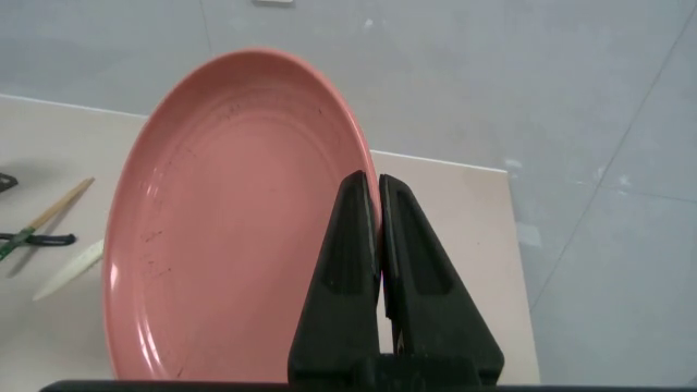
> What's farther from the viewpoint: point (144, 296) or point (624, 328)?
Of point (144, 296) and point (624, 328), the camera is farther from point (624, 328).
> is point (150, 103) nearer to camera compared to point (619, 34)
no
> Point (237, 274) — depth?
Seen from the camera, point (237, 274) lies at a depth of 16.8 centimetres.
